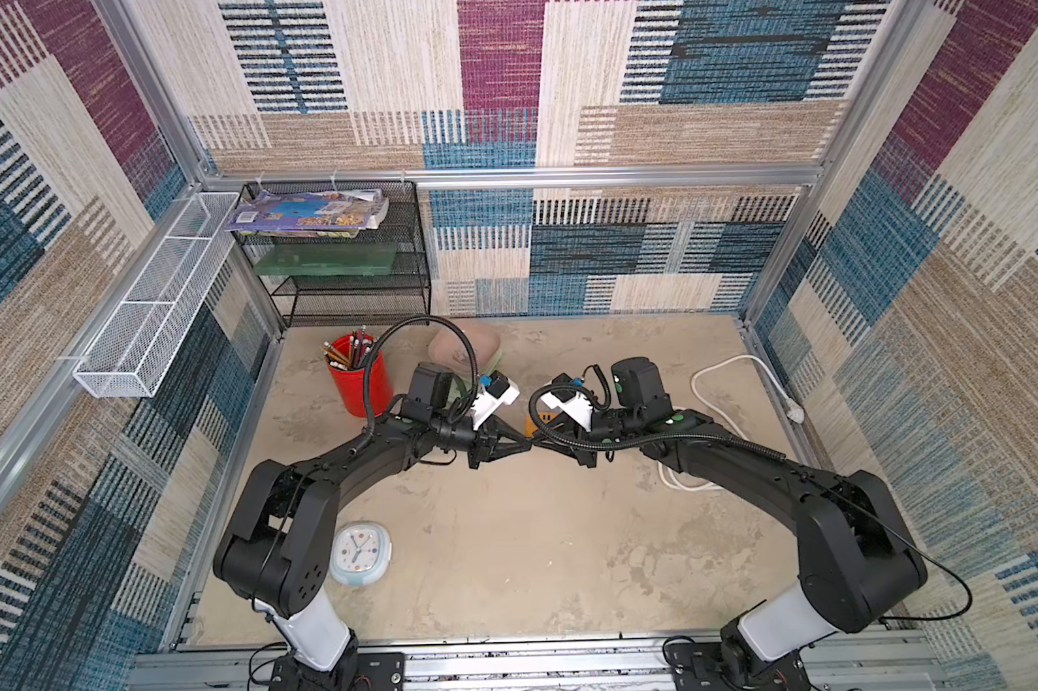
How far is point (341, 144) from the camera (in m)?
0.914
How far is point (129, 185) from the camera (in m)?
0.783
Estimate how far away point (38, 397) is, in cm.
60.5
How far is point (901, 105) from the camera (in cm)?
79.8
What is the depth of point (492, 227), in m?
1.080
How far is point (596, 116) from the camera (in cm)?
88.7
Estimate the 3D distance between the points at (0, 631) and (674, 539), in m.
0.942
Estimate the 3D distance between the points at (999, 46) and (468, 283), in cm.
93.0
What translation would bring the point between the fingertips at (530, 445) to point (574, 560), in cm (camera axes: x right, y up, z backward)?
8.0, -20.9, -4.7
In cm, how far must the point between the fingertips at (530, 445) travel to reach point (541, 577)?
23.1
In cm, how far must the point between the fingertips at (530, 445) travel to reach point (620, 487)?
24.7
